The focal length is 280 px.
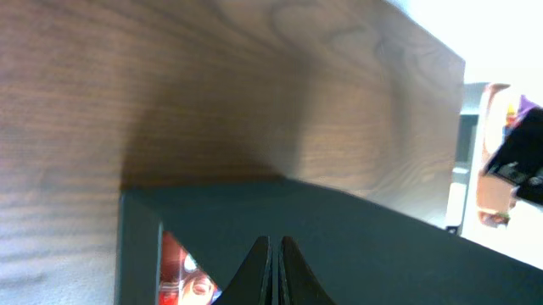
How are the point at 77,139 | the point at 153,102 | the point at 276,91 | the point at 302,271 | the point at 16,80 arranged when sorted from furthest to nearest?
the point at 276,91 → the point at 153,102 → the point at 77,139 → the point at 16,80 → the point at 302,271

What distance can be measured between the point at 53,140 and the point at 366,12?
0.455 m

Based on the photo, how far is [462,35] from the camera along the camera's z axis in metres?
0.642

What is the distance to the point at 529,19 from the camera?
581 millimetres

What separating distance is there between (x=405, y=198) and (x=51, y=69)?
0.671 m

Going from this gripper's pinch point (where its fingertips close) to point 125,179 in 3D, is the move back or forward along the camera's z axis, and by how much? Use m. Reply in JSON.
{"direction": "forward", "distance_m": 0.136}

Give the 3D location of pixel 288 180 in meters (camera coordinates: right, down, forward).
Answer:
(0.020, 0.036, 0.366)

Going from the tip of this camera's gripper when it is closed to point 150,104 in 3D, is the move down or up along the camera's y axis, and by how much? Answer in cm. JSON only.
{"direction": "up", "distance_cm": 7.6}

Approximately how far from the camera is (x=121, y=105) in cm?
22.3

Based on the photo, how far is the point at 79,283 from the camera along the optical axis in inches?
8.56

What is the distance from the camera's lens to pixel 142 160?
0.239 m

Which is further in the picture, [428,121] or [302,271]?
[428,121]

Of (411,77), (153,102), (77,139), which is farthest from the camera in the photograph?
(411,77)

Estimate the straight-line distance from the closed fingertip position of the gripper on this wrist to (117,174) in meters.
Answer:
0.184

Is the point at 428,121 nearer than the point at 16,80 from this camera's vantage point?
No

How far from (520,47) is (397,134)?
18.45 inches

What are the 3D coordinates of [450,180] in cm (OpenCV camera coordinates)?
(56.7, 8.6, 87.1)

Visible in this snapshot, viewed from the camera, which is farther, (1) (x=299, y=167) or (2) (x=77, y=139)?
(1) (x=299, y=167)

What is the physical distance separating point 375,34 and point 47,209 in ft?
1.633

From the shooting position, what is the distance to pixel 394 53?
0.522 metres

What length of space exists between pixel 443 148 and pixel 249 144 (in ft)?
2.276

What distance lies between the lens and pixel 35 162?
191mm

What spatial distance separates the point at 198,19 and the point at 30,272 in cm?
24.3

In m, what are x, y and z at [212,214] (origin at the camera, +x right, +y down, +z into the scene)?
(-0.044, 0.045, 0.203)

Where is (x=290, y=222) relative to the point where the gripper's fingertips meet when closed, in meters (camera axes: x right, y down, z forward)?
(0.014, 0.018, 0.110)

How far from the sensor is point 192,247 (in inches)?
5.92

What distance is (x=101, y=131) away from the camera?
0.216 m
